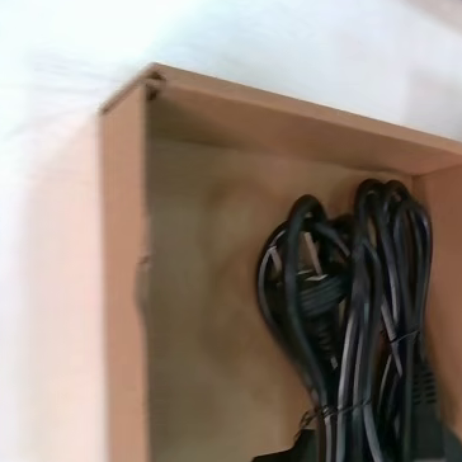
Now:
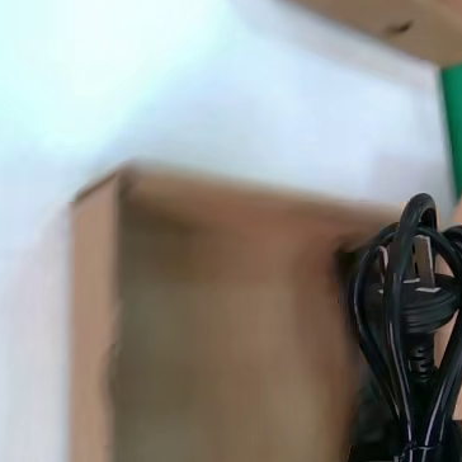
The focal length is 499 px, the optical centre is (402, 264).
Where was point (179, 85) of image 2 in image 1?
[281, 12]
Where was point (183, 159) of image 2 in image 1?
[281, 82]
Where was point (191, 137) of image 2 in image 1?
[288, 63]
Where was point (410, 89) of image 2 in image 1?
out of view
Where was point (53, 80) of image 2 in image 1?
out of view
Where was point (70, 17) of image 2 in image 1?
out of view
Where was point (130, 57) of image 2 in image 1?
out of view
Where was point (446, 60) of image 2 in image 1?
out of view
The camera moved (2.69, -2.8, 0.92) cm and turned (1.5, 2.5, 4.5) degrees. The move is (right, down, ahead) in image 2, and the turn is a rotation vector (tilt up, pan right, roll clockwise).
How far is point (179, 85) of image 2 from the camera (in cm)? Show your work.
In image 1: (281, 12)
Lens distortion: small
Without the rotation = (281, 12) rotated by (-1.5, -2.5, -4.5) degrees = (240, 36)
Shift in x = 240 - 179 = 61 px
Pixels from centre = 240 - 402 = -162 px
Depth = (focal length × move right - pixels from centre × move ahead) / shift = (499 × 2.69 - (-162) × 0.92) / 61 = (1342.31 - (-149.04)) / 61 = 1491.35 / 61 = 24.4 cm
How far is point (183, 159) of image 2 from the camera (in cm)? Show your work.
In image 1: (281, 82)
Lens distortion: small
Without the rotation = (281, 82) rotated by (-1.5, -2.5, -4.5) degrees = (245, 105)
Shift in x = 245 - 183 = 62 px
Pixels from centre = 245 - 402 = -157 px
Depth = (focal length × move right - pixels from centre × move ahead) / shift = (499 × 2.69 - (-157) × 0.92) / 62 = (1342.31 - (-144.44)) / 62 = 1486.75 / 62 = 24.0 cm
